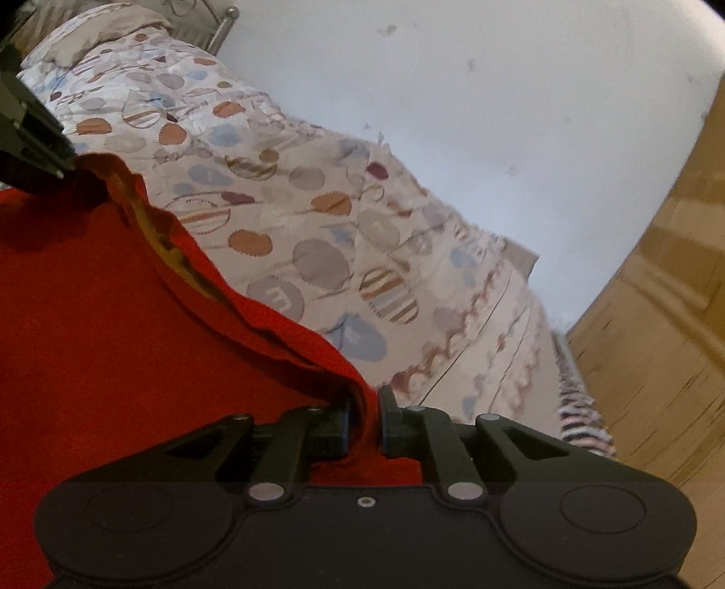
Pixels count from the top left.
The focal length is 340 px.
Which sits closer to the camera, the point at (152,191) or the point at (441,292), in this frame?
It looks like the point at (152,191) is nearer.

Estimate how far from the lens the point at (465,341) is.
That's 15.7 in.

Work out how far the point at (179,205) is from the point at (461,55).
Estimated: 51.8 in.

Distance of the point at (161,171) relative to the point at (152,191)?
approx 2.3 in

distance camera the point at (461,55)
Its depth is about 41.2 in.

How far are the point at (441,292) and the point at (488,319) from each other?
roughly 3.1 in

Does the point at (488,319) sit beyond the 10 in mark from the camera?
Yep

